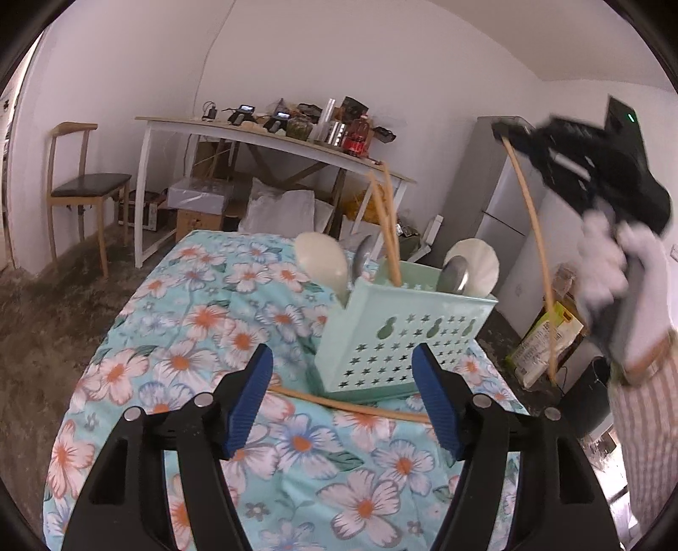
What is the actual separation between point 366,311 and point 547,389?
183.1cm

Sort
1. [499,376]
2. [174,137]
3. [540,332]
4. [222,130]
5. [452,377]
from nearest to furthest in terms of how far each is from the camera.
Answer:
[452,377]
[499,376]
[222,130]
[540,332]
[174,137]

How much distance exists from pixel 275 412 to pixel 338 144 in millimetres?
1286

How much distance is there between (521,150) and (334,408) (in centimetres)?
29.2

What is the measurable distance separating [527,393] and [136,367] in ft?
5.550

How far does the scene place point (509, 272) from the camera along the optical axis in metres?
1.958

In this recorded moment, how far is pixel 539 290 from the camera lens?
1671 mm

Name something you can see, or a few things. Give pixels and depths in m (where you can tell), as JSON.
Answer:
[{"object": "mint-green perforated utensil holder", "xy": [403, 339], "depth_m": 0.222}, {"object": "cluttered white desk", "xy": [271, 136], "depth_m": 0.775}, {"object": "flowered tablecloth", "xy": [178, 365], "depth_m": 0.189}, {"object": "chopstick", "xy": [542, 250]}, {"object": "wooden chair", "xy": [81, 191]}, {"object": "grey fridge", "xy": [504, 204], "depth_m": 1.620}]

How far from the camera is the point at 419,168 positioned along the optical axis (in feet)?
6.507

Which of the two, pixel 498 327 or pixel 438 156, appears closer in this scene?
pixel 498 327

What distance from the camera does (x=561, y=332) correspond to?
106.9 cm

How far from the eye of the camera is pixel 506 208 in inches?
64.64

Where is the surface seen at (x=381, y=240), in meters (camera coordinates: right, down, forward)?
(0.166, -0.179, 1.017)

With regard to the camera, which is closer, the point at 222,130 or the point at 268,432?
the point at 268,432

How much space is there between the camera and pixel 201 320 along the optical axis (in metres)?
0.251

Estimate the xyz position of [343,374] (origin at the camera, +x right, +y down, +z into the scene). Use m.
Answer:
(0.003, 0.079, 0.223)

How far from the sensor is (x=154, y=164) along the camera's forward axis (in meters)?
1.427

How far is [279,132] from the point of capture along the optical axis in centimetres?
109.9
